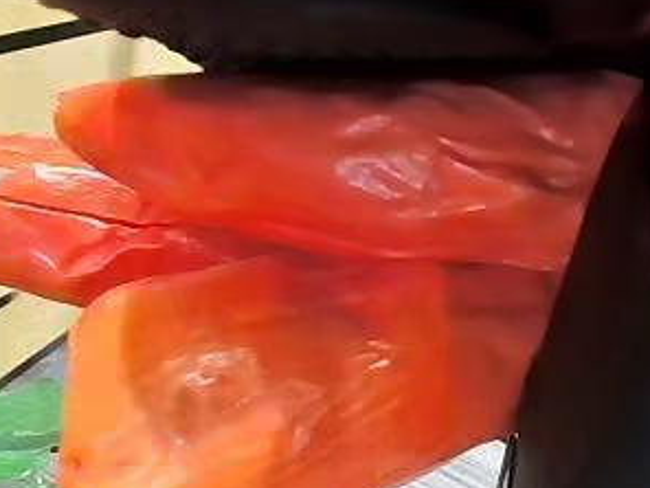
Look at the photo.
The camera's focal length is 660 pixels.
The vector from the surface at [77, 100] to the surface at [165, 183] has a length of 0.6 inches.
Measured from the camera, the surface at [468, 185] is 2.8 inches away.
The range from the camera to the surface at [495, 67] is 2.7 inches.
The camera's distance to the surface at [284, 168] comes out to 3.0 inches.
The camera's distance to the surface at [77, 100] comes out to 3.6 inches.
Relative to the camera, the surface at [165, 183] sits at a depth of 3.3 inches.
